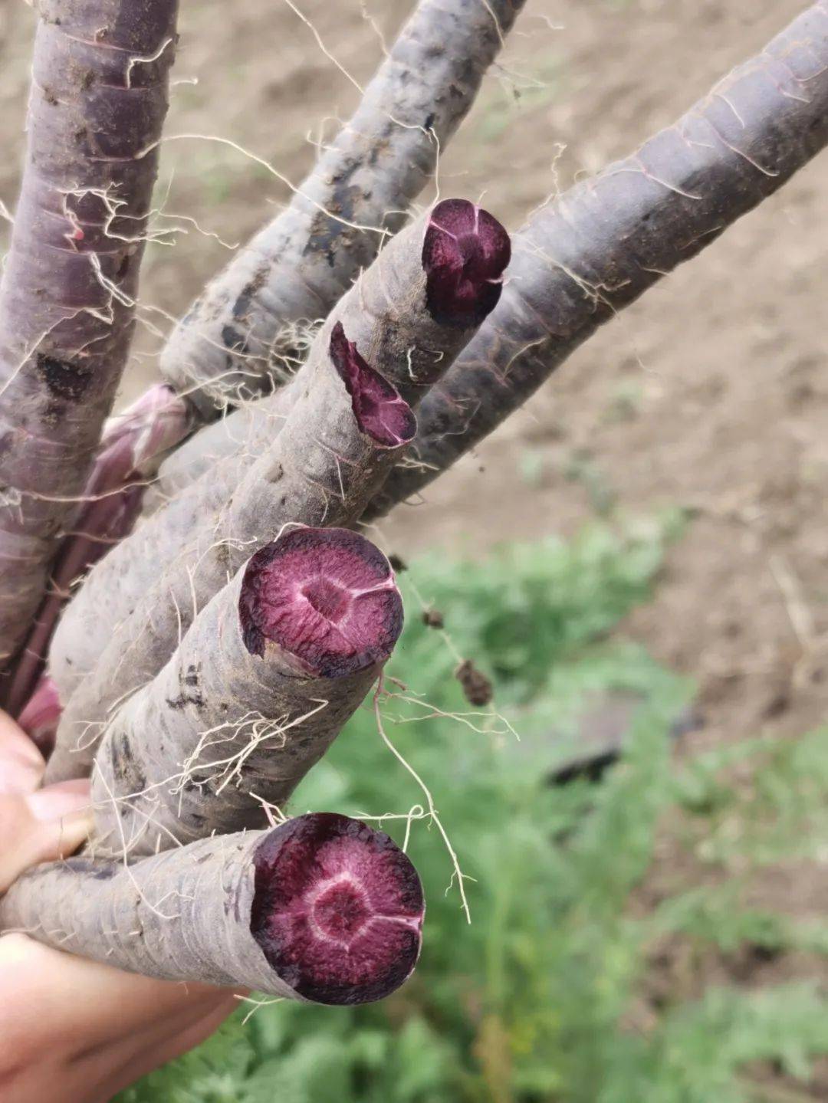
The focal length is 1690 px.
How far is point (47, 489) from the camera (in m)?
0.412
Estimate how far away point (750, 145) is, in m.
0.357
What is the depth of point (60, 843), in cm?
38.9
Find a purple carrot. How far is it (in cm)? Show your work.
Pixel: (287, 464)
Opposite edges: (53, 773), (498, 226)
Size in the image = sqrt((498 - 53)^2 + (773 - 226)^2) = 705 px
Actual size: about 14.0 cm
Distance = focal length * actual size / size in the image = 1690 * 14.0 / 705 = 33.6 cm
